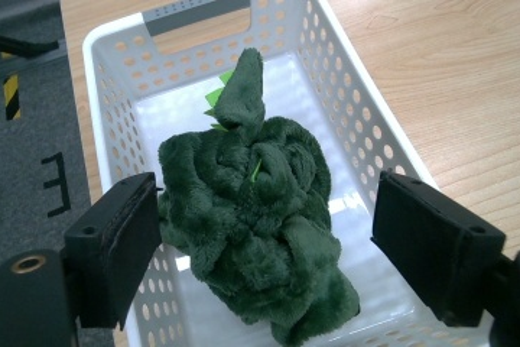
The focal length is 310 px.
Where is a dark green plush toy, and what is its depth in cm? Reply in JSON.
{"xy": [256, 217], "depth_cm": 15.4}
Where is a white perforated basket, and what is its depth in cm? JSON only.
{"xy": [107, 93], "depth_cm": 22.5}
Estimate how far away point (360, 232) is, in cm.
22.9
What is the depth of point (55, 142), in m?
0.985
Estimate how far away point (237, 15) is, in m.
0.274
